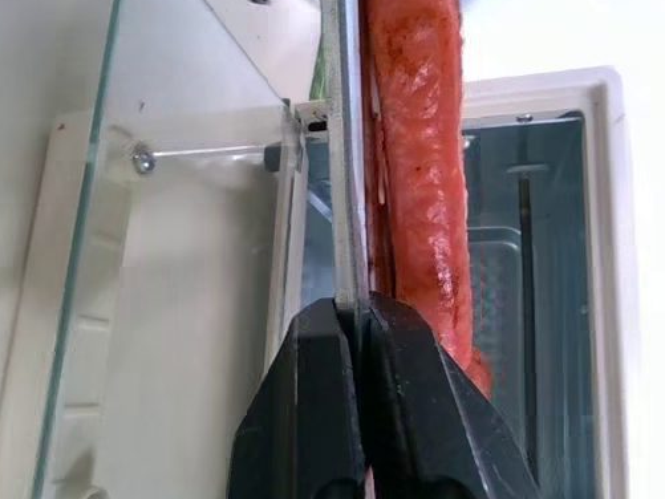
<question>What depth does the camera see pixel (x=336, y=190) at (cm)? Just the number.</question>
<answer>8.9</answer>
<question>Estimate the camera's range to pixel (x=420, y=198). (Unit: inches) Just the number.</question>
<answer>4.4</answer>
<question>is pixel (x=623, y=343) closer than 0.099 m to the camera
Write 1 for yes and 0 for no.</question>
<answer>0</answer>
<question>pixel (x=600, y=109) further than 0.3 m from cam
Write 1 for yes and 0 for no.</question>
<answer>0</answer>
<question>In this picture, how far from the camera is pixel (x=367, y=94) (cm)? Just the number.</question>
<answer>11.3</answer>
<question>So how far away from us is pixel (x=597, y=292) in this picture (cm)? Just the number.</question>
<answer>23.6</answer>
